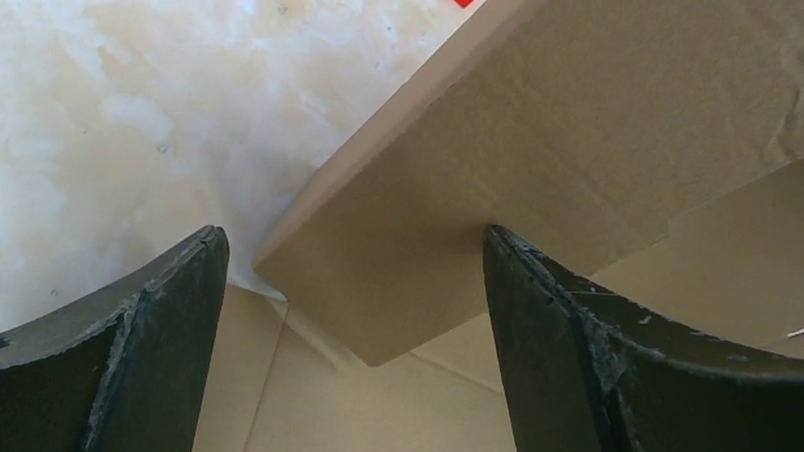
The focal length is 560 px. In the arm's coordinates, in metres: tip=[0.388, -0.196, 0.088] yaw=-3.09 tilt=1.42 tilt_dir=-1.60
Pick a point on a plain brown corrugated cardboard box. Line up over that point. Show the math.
Plain brown corrugated cardboard box: pixel (670, 58)
Going straight down, the gripper lands at: (259, 310)
Error right in the image ≈ 0.034 m
Error up in the image ≈ 0.019 m
Image right, in the arm's axes = (cos(yaw), sin(yaw)) = (cos(-3.09), sin(-3.09)) = (-0.999, -0.052)
Image up, in the arm's axes = (-sin(yaw), cos(yaw)) = (0.052, -0.999)
Move = error right × image right + error up × image up = 0.034 × (-0.999, -0.052) + 0.019 × (0.052, -0.999) = (-0.033, -0.021) m
Goal = tip + move = (0.388, -0.196) + (-0.033, -0.021) = (0.355, -0.217) m
Length of the move = √((-0.033)² + (-0.021)²) = 0.039 m
Lined up already (within 0.02 m)? 0.039 ≥ 0.02, so no
